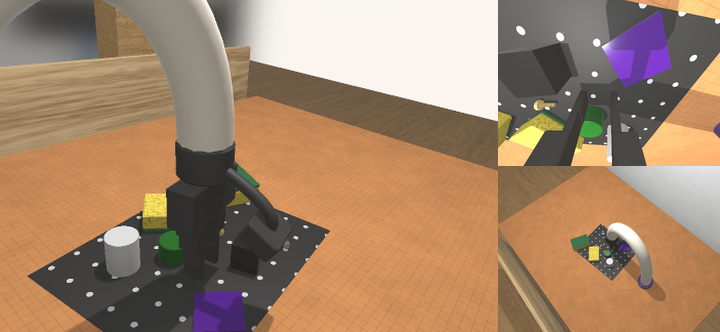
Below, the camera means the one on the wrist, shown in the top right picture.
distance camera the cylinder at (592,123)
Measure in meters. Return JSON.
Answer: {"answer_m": 0.112}
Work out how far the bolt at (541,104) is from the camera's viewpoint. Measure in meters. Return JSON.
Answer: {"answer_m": 0.121}
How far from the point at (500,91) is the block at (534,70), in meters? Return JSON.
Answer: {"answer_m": 0.114}
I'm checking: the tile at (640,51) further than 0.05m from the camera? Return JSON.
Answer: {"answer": true}
